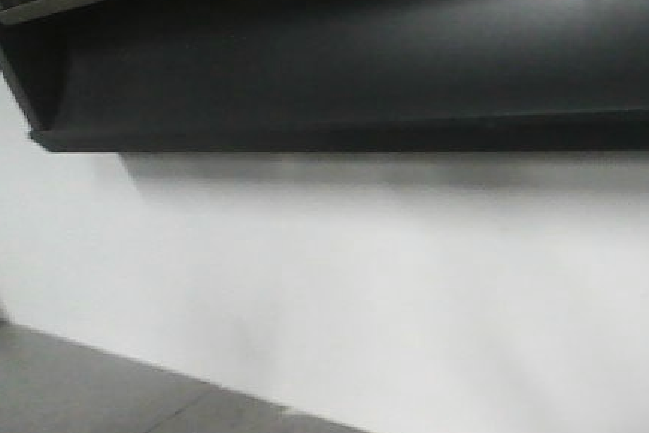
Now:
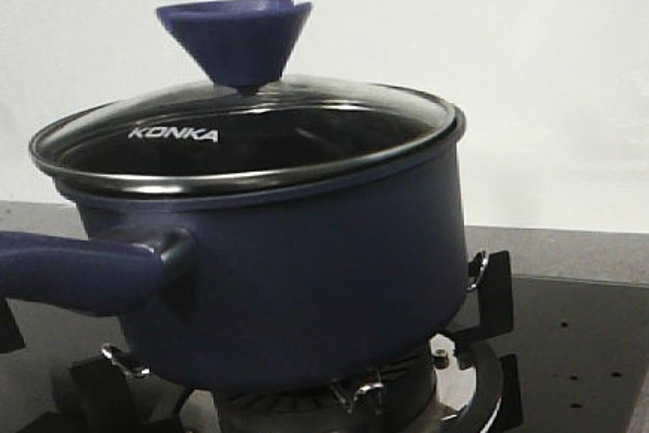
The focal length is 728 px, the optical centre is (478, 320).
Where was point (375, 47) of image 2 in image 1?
[584, 355]
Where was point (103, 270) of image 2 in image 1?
out of view
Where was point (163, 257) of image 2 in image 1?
out of view
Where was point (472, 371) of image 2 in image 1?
out of view
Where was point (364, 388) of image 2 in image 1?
out of view
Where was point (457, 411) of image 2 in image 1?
out of view
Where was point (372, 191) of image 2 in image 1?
out of view
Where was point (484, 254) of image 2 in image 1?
out of view
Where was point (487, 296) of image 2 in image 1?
out of view
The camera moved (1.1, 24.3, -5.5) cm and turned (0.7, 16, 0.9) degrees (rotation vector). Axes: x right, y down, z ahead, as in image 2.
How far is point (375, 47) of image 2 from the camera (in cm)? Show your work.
Same point in image 1: (584, 355)
Lens distortion: small
Without the rotation = (584, 355) rotated by (-0.7, -16, -0.9) degrees = (380, 364)
Disparity in y = 364 - 47 = 317 px
Pixels from centre = 364 - 320 = 44 px
Depth = (focal length × move down - pixels from centre × move ahead) / disparity = (728 × 24.3 - 44 × (-5.5)) / 317 = (17690.4 - (-242)) / 317 = 17932.4 / 317 = 56.6 cm
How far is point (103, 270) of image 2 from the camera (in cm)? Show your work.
Same point in image 1: out of view, so can't triangulate
Estimated depth ≈ 23.4 cm
